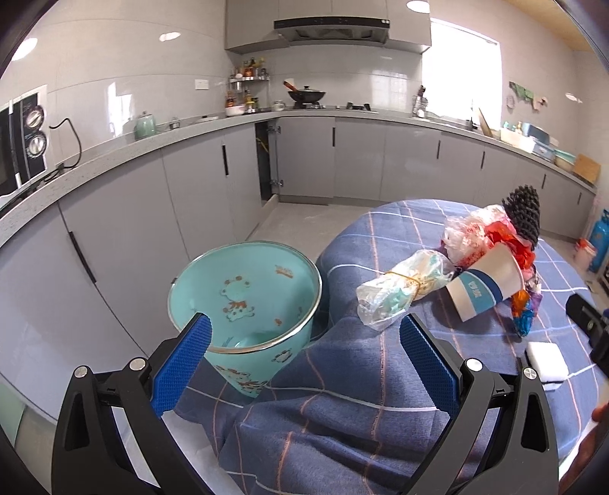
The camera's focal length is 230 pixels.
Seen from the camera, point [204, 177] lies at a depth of 0.868 m.
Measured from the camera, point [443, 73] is 1.461 m away.
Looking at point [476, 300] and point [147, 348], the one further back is point [147, 348].
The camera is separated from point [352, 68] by 1.655 m.
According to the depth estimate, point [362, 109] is 1.620 m from the camera.
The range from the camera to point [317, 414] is 0.199 m.
